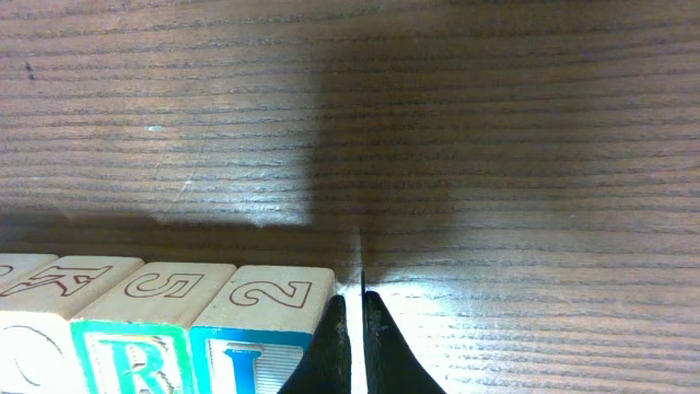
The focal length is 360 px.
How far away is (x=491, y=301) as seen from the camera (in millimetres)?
103

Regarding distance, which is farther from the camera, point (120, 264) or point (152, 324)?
point (120, 264)

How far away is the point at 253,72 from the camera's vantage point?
3.66 inches

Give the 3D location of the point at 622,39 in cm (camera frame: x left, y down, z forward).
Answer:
(-6.5, -3.6, 8.2)

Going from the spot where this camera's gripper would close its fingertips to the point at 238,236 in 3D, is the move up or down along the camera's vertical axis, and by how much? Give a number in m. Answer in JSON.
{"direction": "up", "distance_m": 0.022}

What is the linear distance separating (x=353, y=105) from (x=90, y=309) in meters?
0.083

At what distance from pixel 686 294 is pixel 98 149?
171mm

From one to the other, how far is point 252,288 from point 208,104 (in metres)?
0.051

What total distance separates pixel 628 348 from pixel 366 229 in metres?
0.084

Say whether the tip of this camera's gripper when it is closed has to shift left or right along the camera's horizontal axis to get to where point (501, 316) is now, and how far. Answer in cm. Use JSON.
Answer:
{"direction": "right", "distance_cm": 4.6}

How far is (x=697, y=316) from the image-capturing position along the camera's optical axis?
0.098 metres

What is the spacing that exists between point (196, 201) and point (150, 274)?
2.5 cm

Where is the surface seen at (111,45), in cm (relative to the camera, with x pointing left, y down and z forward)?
(6.4, -4.0, 9.5)

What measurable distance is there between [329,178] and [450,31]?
4.8 cm

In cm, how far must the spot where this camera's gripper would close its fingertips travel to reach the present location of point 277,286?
2.1

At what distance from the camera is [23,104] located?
0.102m

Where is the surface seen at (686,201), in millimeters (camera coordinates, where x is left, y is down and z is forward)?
(-87, 2, 90)

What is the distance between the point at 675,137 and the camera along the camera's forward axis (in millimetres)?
86

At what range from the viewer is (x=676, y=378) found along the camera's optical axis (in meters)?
0.104

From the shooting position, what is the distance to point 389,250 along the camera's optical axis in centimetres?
10.2

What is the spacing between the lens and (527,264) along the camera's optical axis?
3.90 inches

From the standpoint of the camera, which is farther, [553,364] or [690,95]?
[553,364]

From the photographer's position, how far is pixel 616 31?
0.082 m

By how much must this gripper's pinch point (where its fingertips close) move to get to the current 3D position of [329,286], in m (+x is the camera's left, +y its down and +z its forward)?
(0.004, -0.009, 0.005)
